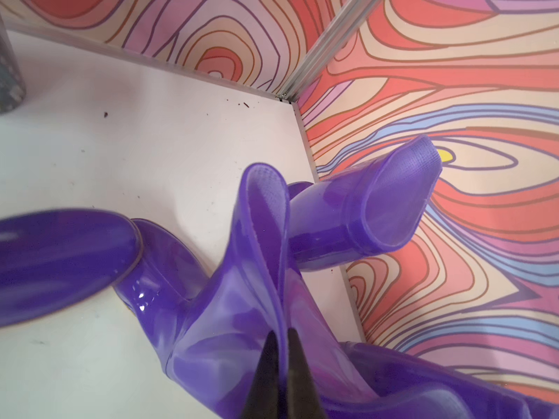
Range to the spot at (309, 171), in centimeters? Approximately 53.5 centimeters.
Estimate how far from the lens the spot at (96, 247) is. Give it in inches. I'd say 8.3 inches.
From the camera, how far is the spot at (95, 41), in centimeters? Roughly 40.6 centimeters.
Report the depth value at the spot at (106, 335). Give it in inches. 10.2 inches.
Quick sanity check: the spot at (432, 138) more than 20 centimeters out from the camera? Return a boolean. true
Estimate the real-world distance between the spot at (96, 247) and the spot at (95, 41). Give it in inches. I get 15.2 inches.
